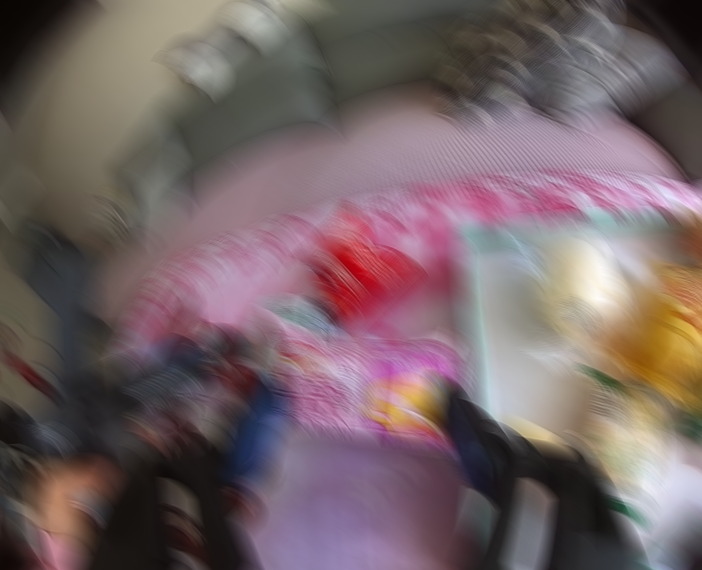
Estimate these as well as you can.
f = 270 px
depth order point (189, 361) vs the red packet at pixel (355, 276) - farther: the red packet at pixel (355, 276)
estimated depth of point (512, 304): 0.158 m
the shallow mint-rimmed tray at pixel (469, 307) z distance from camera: 0.144 m
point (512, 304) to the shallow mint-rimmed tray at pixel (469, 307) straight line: 0.042 m
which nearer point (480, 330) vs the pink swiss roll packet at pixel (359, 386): the pink swiss roll packet at pixel (359, 386)
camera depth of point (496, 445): 0.068 m
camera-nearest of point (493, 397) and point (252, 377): point (493, 397)
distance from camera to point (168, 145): 0.900 m
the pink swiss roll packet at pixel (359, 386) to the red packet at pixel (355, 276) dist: 0.098 m
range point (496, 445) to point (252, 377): 0.200 m
